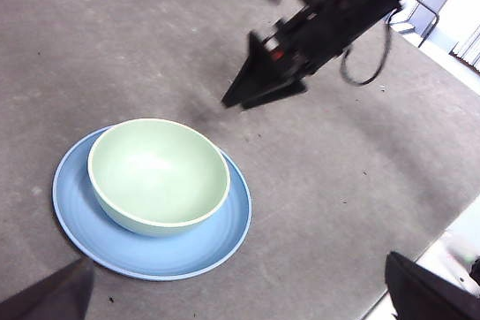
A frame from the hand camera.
Suppose the robot wants the green bowl at <159, 177> dead centre in its view. Should it rotate the camera left or right?
Left.
Suppose the right side of the image were blacked out. Would the green bowl at <159, 177> be hidden?
No.
